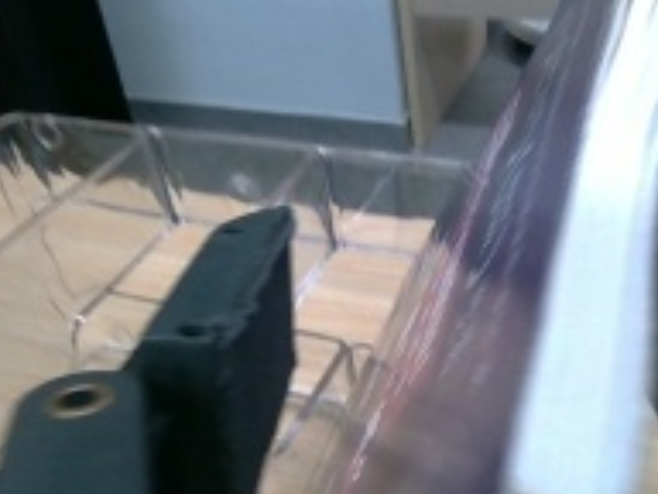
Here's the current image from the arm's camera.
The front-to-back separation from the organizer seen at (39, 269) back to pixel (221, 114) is 5 ft.
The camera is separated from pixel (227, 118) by 6 ft.
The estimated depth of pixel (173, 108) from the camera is 6 ft.
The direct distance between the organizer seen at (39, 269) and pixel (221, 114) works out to 5 ft.
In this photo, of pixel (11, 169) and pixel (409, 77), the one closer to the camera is pixel (11, 169).
